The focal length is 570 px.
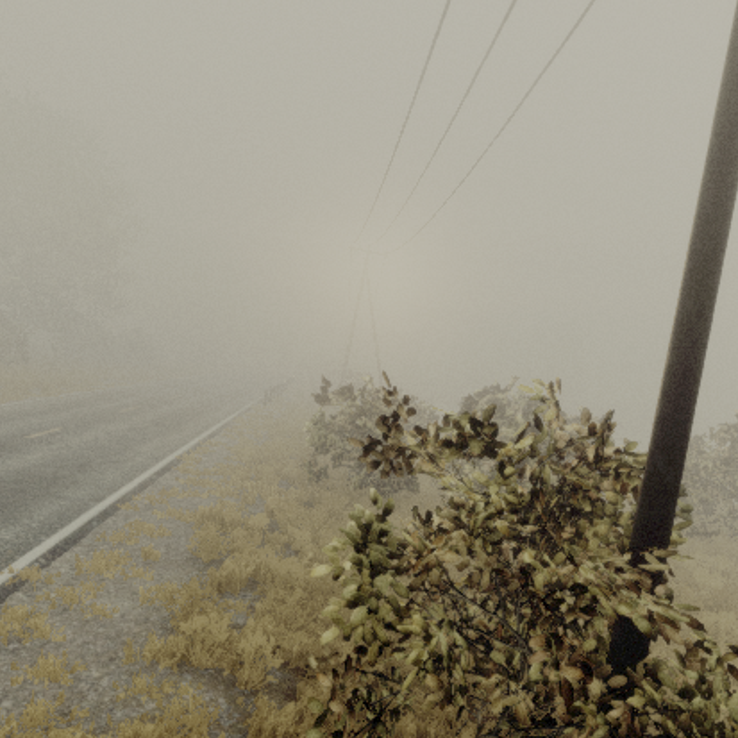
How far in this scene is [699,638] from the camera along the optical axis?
12.5 ft

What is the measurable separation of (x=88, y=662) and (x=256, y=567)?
3.08 metres

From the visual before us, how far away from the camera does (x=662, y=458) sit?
4.02m

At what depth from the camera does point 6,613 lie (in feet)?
23.1

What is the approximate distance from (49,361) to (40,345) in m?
21.0

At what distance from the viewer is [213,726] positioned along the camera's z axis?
5465 mm

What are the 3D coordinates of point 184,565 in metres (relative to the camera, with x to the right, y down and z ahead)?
(-2.89, 3.17, 9.28)

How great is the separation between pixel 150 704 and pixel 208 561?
151 inches

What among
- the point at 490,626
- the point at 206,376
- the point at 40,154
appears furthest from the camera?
the point at 206,376

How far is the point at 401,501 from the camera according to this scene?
14.3 m

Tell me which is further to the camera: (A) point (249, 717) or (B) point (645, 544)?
(A) point (249, 717)

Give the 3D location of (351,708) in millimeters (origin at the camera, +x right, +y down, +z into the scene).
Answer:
(-121, 2597, 4274)

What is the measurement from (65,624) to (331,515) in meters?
5.67

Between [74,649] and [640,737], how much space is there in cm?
594

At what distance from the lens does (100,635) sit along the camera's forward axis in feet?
22.6

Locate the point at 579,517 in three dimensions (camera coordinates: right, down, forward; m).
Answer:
(1.77, 1.25, 4.59)

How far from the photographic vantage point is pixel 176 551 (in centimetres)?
986

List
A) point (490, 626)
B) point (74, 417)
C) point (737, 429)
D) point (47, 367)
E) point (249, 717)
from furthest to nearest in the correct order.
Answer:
1. point (47, 367)
2. point (74, 417)
3. point (737, 429)
4. point (249, 717)
5. point (490, 626)

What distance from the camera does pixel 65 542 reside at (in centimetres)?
938

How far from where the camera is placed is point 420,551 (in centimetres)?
455

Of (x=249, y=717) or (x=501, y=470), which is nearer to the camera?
(x=501, y=470)

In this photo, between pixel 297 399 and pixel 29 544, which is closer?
pixel 29 544

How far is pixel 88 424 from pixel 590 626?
18.5 metres
